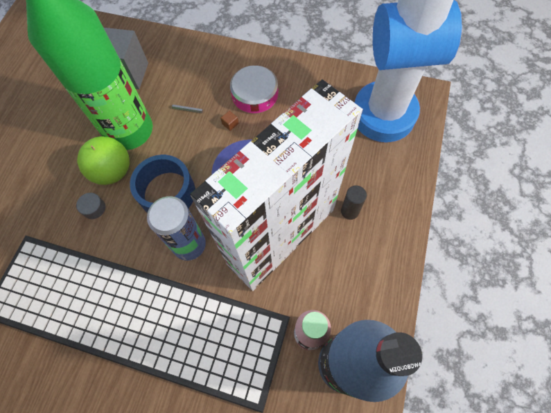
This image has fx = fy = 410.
Give an estimate of the distance between the can located at (176, 227) and the bottle located at (369, 361).
11.3 in
The cylinder located at (91, 206) is further than the bottle located at (369, 361) by how much?
12.3 in
What's the camera depth reading for the can located at (176, 227)?
20.3 in
What's the distance to point (185, 361) from the camera position?
22.4 in
Could you check which is nearer to the camera, point (320, 180) or point (23, 256)?
Point (320, 180)
Checking: how far is point (335, 299) from my camera right now?
24.0 in
depth from camera for point (227, 12)
70.5 in
